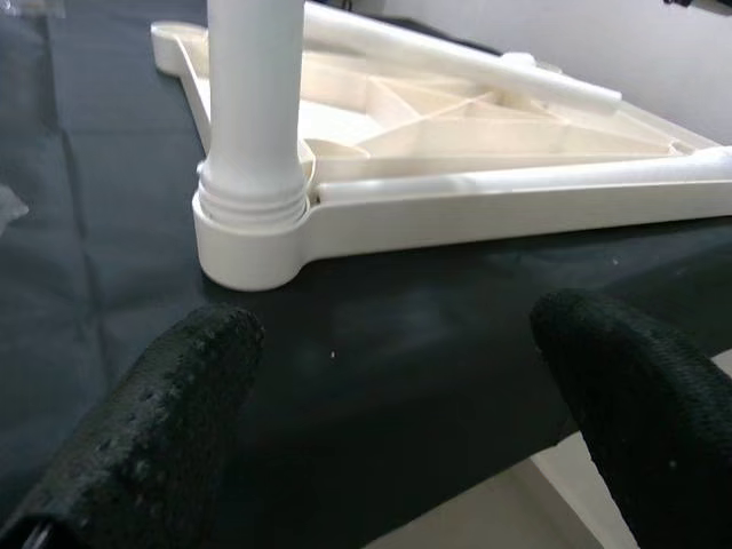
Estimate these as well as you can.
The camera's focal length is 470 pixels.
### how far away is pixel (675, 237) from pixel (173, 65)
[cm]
44.4 centimetres

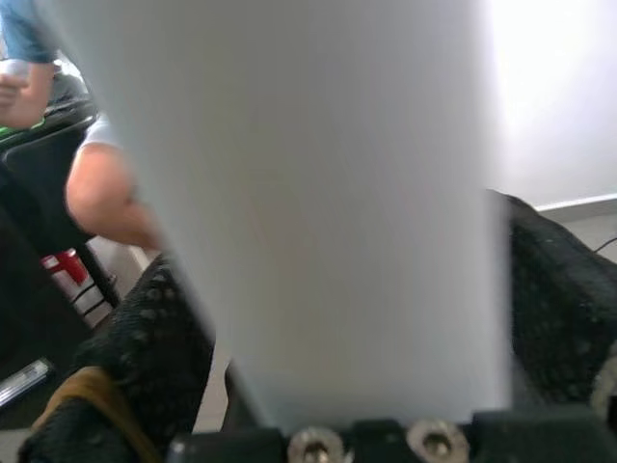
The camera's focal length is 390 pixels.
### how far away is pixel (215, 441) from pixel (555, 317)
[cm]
5.4 centimetres

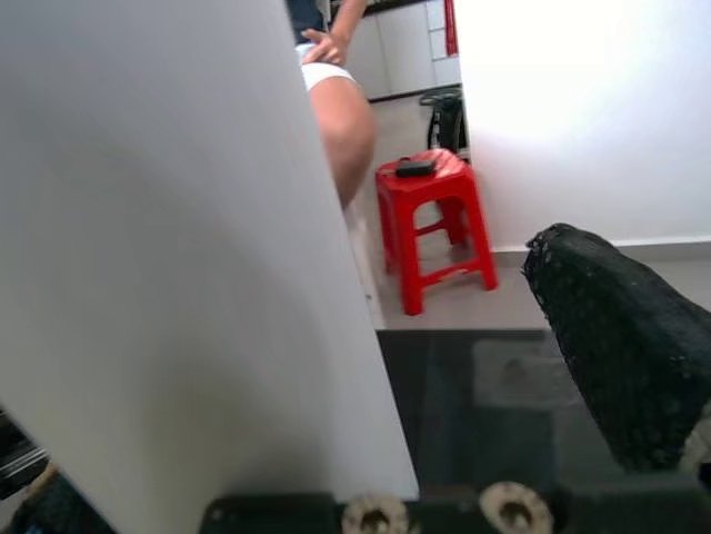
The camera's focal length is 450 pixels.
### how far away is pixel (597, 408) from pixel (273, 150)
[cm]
6.8 centimetres

